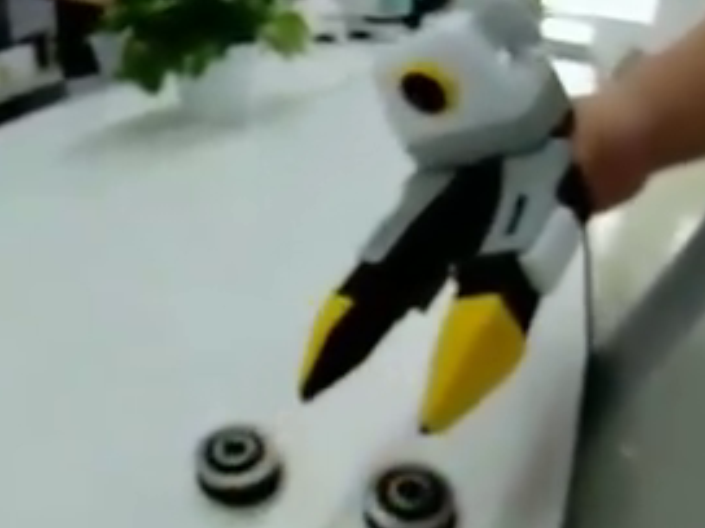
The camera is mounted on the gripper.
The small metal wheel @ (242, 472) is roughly 4 cm across.
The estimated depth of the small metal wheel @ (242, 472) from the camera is 25 cm.
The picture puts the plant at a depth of 71 cm.
